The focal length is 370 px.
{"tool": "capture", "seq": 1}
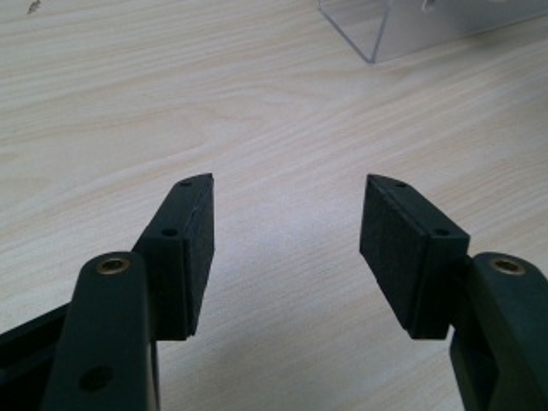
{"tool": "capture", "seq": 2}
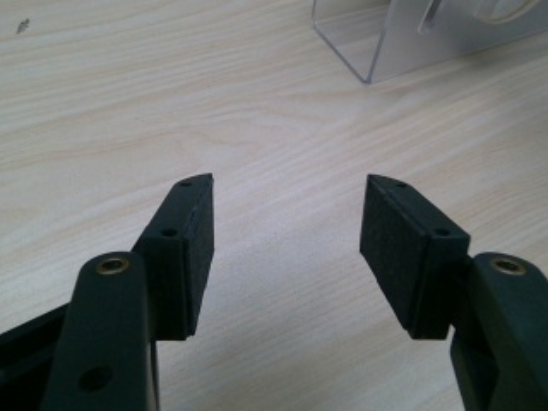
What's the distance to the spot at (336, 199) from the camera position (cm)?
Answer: Approx. 17.1 cm.
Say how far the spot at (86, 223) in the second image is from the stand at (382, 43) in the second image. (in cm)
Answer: Approx. 16.7 cm.
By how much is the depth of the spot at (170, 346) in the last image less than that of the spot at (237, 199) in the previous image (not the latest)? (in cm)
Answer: 3.1 cm.
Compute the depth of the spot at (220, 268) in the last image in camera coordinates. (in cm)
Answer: Approx. 15.0 cm.
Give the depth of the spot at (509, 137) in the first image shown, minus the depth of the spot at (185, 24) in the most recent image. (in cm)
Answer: -4.5 cm.
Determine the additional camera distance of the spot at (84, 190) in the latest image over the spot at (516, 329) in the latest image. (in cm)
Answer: Approx. 11.0 cm.
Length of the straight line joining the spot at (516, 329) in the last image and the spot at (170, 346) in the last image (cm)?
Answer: Approx. 11.1 cm.
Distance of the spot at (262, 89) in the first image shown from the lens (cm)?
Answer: Approx. 20.2 cm.
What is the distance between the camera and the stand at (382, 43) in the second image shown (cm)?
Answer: Approx. 19.2 cm.
